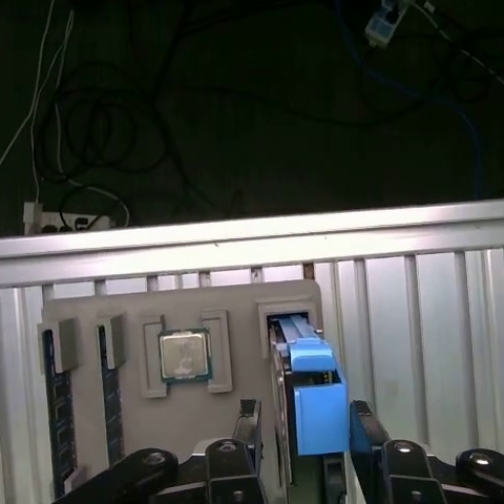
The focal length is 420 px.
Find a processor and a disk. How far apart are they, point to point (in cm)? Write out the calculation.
Processor: pixel (184, 354), depth ~ 29.6 cm
Disk: pixel (315, 362), depth ~ 15.5 cm
Offset in the image plane ~ 8.8 cm
Depth offset = 29.6 - 15.5 = 14.1 cm
Total distance = sqrt(offset in the image plane**2 + depth offset**2) = sqrt(8.8**2 + 14.1**2) = 16.6 cm
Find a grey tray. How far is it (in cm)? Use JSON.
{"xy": [240, 299], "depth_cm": 31.1}
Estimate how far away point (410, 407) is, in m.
0.323
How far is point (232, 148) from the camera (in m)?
1.144
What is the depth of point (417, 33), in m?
1.162
